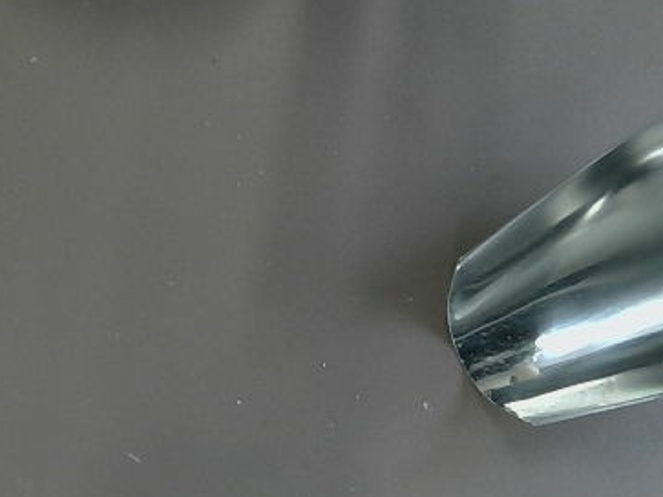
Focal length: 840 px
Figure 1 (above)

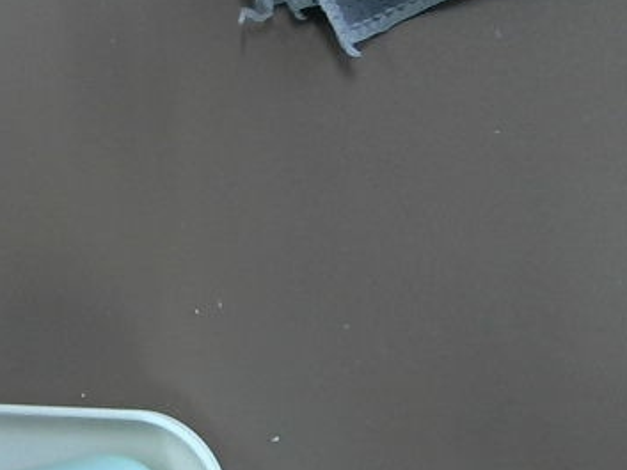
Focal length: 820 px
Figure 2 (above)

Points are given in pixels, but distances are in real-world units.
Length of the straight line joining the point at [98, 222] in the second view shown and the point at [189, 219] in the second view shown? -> 37 millimetres
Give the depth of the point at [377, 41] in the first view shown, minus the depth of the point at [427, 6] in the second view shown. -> 90 millimetres
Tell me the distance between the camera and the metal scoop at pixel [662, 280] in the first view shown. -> 313 millimetres
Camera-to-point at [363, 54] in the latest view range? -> 283 millimetres
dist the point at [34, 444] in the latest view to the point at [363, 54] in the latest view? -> 192 millimetres
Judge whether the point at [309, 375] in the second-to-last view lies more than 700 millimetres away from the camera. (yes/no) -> no
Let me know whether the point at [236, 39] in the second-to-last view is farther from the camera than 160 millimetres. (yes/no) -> yes
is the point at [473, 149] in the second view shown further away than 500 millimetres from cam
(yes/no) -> no
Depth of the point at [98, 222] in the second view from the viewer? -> 309 millimetres
